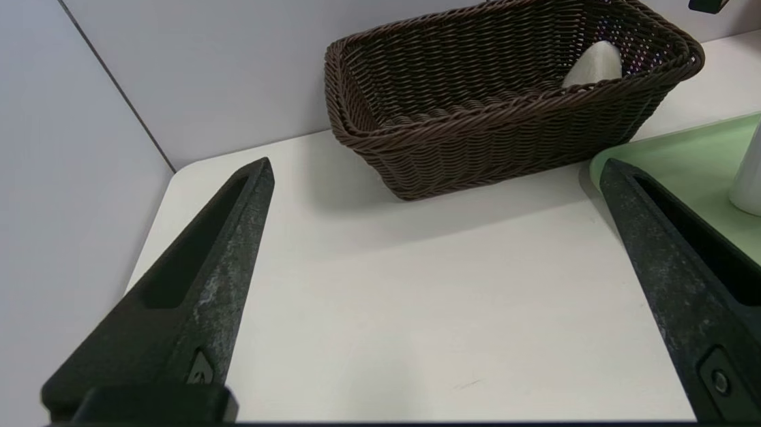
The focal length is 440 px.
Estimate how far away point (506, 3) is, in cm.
45.7
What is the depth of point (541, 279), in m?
0.321
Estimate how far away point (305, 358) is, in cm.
31.1
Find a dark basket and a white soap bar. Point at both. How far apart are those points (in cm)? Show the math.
Dark basket: at (445, 65), depth ≈ 48.4 cm
White soap bar: at (597, 67), depth ≈ 36.1 cm
Offset across the image ≈ 11.7 cm
Depth offset = 48.4 − 36.1 = 12.3 cm
Total distance = √(offset across the image² + depth offset²) = √(11.7² + 12.3²) = 17.0 cm
